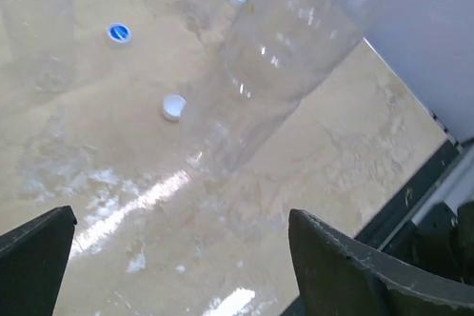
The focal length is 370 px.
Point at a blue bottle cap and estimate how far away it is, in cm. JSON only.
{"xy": [119, 33], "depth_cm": 48.1}
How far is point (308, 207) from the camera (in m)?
0.484
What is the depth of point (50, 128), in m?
0.415
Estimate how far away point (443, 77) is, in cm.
64.4
